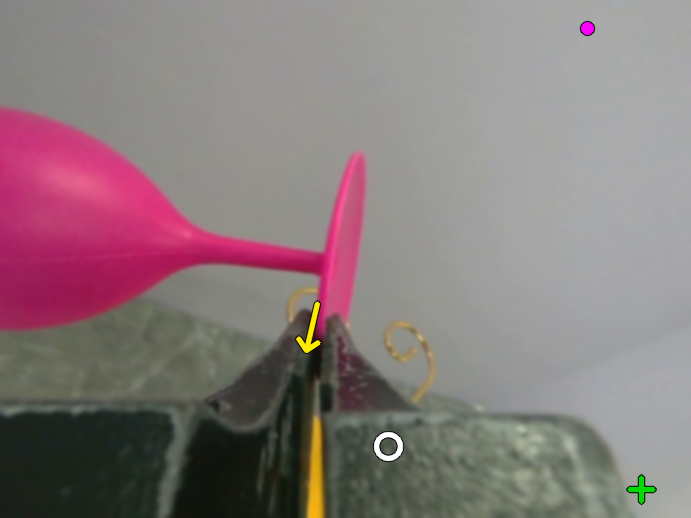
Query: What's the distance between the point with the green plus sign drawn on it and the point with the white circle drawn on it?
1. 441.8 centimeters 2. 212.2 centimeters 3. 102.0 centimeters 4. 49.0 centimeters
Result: 3
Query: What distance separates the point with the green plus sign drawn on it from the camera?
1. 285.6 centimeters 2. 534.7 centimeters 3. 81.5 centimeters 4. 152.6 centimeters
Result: 3
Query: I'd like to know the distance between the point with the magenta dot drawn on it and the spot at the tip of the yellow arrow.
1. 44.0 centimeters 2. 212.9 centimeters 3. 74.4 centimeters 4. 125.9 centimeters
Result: 1
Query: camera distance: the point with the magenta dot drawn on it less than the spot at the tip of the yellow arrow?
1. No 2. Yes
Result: 1
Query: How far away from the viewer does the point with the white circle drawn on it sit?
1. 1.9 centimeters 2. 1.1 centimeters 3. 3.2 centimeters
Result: 3
